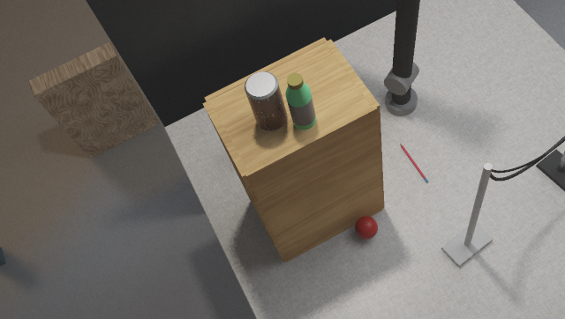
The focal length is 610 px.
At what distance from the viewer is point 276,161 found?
1.227 metres

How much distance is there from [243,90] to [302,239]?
0.464m

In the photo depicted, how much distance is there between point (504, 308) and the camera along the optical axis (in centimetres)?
150.3

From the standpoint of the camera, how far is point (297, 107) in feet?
3.858

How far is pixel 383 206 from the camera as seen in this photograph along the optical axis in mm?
1676

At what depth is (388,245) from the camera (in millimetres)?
1631

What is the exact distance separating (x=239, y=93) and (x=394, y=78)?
21.48 inches

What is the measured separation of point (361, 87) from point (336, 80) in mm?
57

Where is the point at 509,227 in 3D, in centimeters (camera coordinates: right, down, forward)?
(60.0, 18.0, 160.0)

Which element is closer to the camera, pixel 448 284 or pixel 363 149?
pixel 363 149

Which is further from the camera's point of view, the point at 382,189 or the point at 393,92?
the point at 393,92

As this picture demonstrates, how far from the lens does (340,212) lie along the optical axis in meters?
1.565

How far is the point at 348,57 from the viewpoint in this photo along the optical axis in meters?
1.958

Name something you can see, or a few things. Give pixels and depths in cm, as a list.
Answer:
- bottle (300, 102): 116.4 cm
- can (266, 100): 116.4 cm

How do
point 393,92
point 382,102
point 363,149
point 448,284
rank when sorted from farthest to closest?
point 382,102 → point 393,92 → point 448,284 → point 363,149

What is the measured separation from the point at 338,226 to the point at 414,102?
45.3 cm

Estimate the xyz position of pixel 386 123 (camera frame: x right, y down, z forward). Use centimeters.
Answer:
(31.0, -10.7, 181.6)

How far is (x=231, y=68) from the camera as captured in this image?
2100 millimetres
